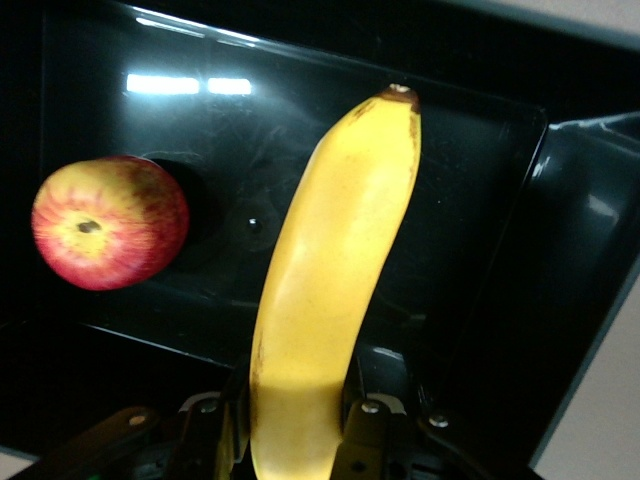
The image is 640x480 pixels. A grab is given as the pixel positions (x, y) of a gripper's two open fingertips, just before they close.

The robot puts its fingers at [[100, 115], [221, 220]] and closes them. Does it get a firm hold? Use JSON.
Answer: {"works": false, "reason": "slips"}

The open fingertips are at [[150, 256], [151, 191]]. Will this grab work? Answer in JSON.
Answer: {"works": false, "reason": "too_narrow"}

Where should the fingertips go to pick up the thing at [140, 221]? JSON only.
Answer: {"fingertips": [[88, 141], [157, 290]]}

